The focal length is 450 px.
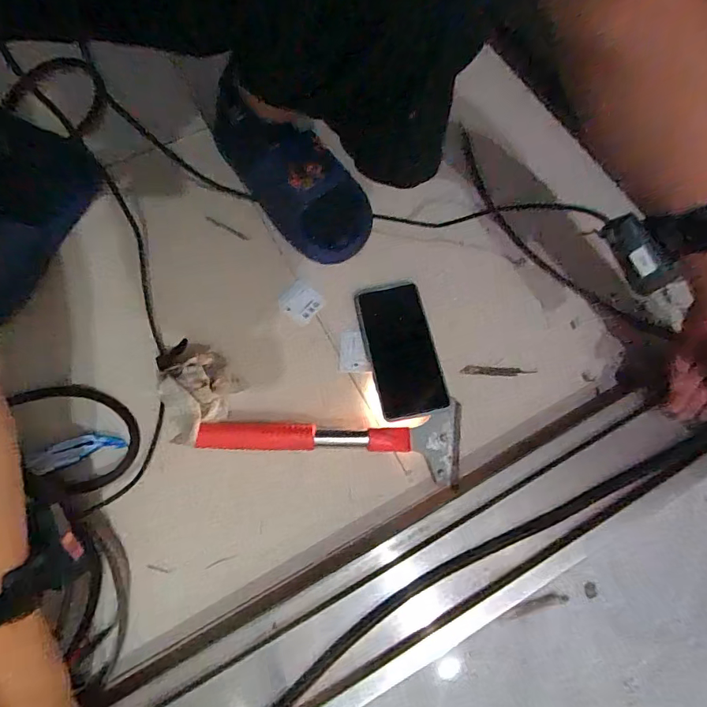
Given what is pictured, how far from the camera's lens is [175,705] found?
397 mm

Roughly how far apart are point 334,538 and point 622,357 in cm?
39.7

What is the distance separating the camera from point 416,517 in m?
0.474

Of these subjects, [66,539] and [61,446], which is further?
[61,446]

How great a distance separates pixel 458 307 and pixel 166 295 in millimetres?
418

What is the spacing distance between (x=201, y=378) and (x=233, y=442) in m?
0.079

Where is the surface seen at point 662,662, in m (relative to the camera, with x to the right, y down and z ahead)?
(0.292, 0.292, 0.428)

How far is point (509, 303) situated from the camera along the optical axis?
0.597 m

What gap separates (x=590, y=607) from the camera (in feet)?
1.464

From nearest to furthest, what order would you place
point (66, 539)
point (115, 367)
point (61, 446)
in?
point (66, 539)
point (61, 446)
point (115, 367)

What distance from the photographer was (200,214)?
639 mm

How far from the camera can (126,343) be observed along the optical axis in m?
0.566

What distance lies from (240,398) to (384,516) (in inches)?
8.24

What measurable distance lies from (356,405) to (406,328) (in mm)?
112

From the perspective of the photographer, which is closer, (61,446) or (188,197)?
(61,446)

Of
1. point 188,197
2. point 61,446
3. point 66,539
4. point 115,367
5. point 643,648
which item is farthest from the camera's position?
point 188,197

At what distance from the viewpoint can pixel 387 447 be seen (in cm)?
49.1

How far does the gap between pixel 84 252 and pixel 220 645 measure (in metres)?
0.504

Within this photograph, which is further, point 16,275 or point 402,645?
point 16,275

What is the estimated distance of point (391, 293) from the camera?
57.3 centimetres

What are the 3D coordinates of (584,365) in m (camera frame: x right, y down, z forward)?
(0.281, 0.015, 0.553)

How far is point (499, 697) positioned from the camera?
41.5 centimetres

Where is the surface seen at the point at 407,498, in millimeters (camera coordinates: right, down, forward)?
(58, 156, 487)
